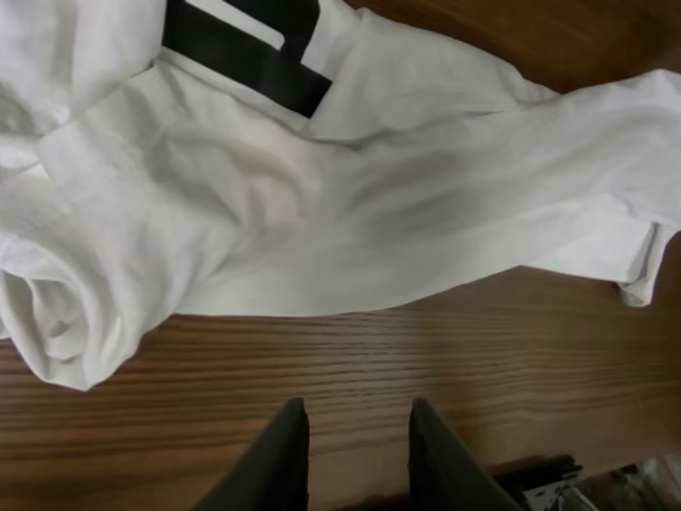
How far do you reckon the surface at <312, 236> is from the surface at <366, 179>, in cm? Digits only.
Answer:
4.2
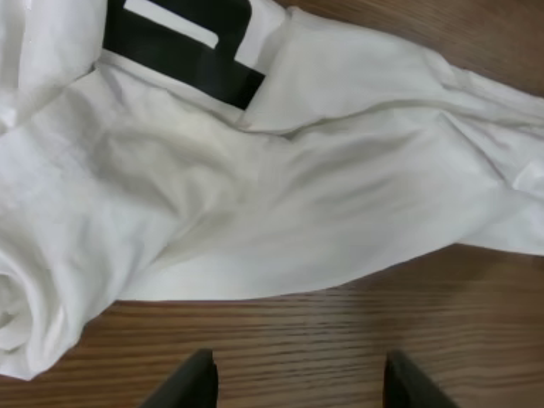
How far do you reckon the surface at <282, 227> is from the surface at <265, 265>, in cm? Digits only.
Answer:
3.1
